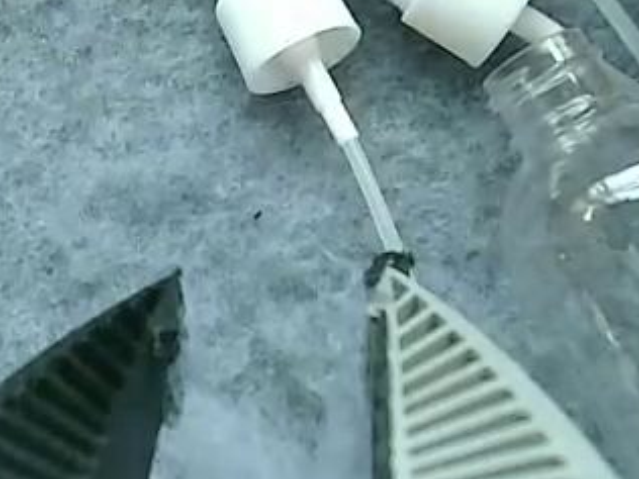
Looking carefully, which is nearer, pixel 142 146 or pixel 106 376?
pixel 106 376

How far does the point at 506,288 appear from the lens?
0.174 metres

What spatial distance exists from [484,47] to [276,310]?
6.1 centimetres

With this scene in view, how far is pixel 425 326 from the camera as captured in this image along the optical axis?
12.5 centimetres

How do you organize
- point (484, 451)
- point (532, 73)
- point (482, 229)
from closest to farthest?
point (484, 451) → point (532, 73) → point (482, 229)

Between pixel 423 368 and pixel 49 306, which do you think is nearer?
pixel 423 368

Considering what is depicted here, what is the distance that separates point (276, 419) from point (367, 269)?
0.033 m

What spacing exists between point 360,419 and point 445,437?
0.068m

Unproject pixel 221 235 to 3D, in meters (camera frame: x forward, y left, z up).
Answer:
(0.178, 0.019, 0.001)

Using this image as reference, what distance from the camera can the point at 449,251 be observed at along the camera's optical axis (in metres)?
0.175

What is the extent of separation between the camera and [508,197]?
0.541ft

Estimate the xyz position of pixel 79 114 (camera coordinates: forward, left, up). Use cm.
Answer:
(18.2, 4.9, 2.6)

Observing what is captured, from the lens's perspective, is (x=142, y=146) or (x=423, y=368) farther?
(x=142, y=146)

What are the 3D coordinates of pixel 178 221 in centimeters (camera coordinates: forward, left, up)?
(17.8, 2.8, 0.3)

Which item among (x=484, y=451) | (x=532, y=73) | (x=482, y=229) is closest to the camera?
(x=484, y=451)

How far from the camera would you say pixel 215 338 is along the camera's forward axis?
0.577ft

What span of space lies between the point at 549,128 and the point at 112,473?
0.286ft

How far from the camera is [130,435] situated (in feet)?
0.366

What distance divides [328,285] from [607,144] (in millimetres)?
57

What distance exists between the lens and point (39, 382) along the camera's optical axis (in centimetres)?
10.7

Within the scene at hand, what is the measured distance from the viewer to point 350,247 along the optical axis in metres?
0.176

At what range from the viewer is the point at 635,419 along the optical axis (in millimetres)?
162
